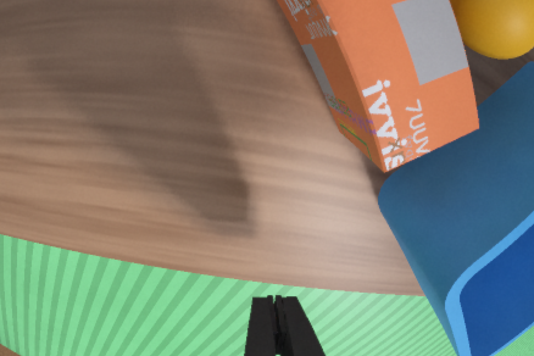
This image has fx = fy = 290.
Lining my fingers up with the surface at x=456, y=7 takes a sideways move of 5.9 cm right.
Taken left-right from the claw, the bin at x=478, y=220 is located 6.4 cm right.
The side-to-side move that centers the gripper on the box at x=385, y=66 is 2.1 cm right.
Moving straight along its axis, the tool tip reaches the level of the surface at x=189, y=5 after 3.8 cm.
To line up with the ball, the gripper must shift right.
